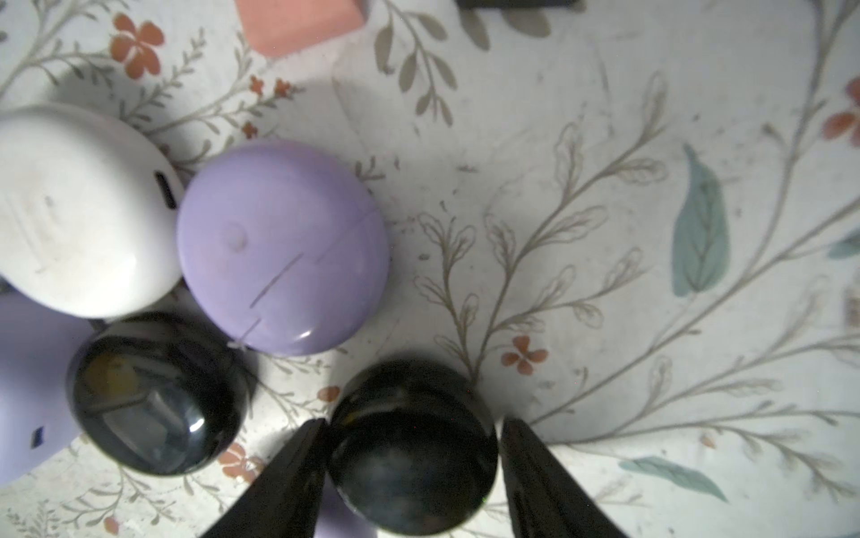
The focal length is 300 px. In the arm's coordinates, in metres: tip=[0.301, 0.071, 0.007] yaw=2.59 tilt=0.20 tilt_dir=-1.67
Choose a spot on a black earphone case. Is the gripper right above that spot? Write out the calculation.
Black earphone case: at (412, 460)
Going straight down, the gripper lands at: (419, 435)
Gap right in the picture ≈ -0.001 m
Gap up in the picture ≈ 0.009 m, after correcting for the viewing angle (in raw pixels, the point is below the landing spot)
Picture right, in the arm's axes = (cos(yaw), sin(yaw)) = (cos(2.59), sin(2.59)) = (-0.852, 0.524)
Picture up, in the arm's axes = (-sin(yaw), cos(yaw)) = (-0.524, -0.852)
Move = gap right * picture right + gap up * picture up = -0.001 * (-0.852, 0.524) + 0.009 * (-0.524, -0.852) = (-0.004, -0.008) m
Target = tip + move = (0.301, 0.071) + (-0.004, -0.008) = (0.297, 0.063) m
Distance to move = sqrt((-0.004)^2 + (-0.008)^2) = 0.009 m
Lined up (within 0.02 m)? 0.009 < 0.02, so yes
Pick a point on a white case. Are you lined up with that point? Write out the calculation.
White case: at (78, 209)
Going straight down, the gripper lands at: (419, 435)
Gap right in the picture ≈ -0.076 m
Gap up in the picture ≈ 0.067 m
Picture right, in the arm's axes = (cos(yaw), sin(yaw)) = (cos(2.59), sin(2.59)) = (-0.852, 0.524)
Picture up, in the arm's axes = (-sin(yaw), cos(yaw)) = (-0.524, -0.852)
Move = gap right * picture right + gap up * picture up = -0.076 * (-0.852, 0.524) + 0.067 * (-0.524, -0.852) = (0.030, -0.097) m
Target = tip + move = (0.301, 0.071) + (0.030, -0.097) = (0.331, -0.026) m
Distance to move = sqrt(0.030^2 + (-0.097)^2) = 0.102 m
Lined up (within 0.02 m)? 0.102 >= 0.02, so no
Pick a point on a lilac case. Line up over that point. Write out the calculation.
Lilac case: at (284, 246)
Going straight down, the gripper lands at: (419, 435)
Gap right in the picture ≈ -0.028 m
Gap up in the picture ≈ 0.060 m
Picture right, in the arm's axes = (cos(yaw), sin(yaw)) = (cos(2.59), sin(2.59)) = (-0.852, 0.524)
Picture up, in the arm's axes = (-sin(yaw), cos(yaw)) = (-0.524, -0.852)
Move = gap right * picture right + gap up * picture up = -0.028 * (-0.852, 0.524) + 0.060 * (-0.524, -0.852) = (-0.008, -0.066) m
Target = tip + move = (0.301, 0.071) + (-0.008, -0.066) = (0.293, 0.005) m
Distance to move = sqrt((-0.008)^2 + (-0.066)^2) = 0.066 m
Lined up before moving (within 0.02 m)? 0.066 >= 0.02, so no
